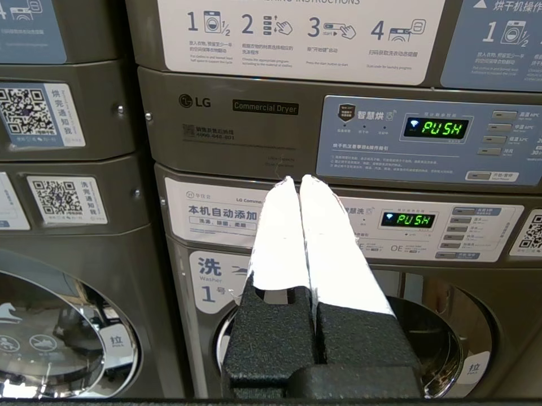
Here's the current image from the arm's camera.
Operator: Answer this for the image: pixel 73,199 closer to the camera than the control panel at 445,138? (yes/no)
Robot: No
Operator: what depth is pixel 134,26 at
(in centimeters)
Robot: 40.3
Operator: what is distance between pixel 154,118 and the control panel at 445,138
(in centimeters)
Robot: 35.1
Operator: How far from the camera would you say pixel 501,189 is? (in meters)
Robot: 0.468
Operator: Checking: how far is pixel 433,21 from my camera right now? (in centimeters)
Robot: 35.8
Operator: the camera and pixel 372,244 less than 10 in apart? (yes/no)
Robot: No
